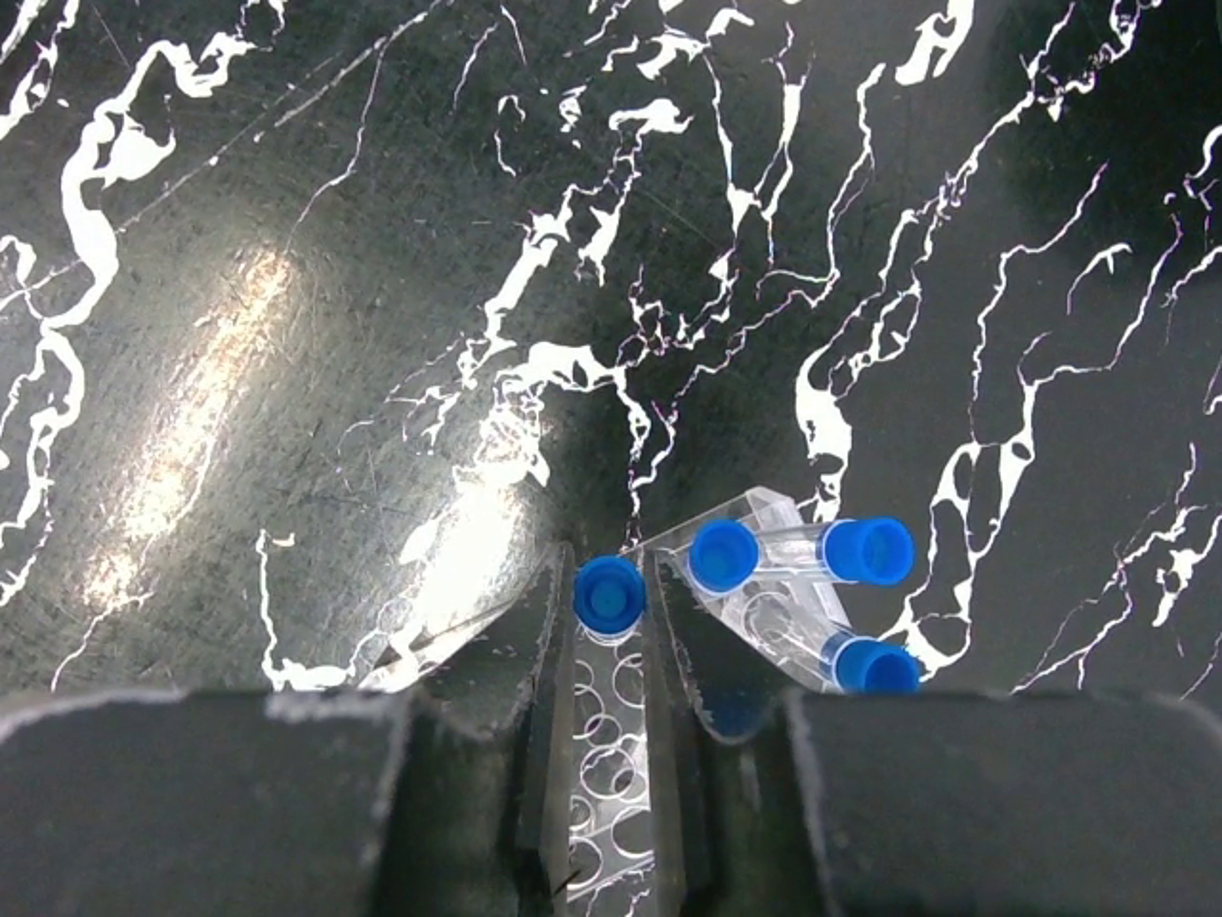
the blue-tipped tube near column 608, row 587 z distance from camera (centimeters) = 13.4
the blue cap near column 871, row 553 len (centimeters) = 1.7
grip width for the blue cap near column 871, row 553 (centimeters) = 1.2
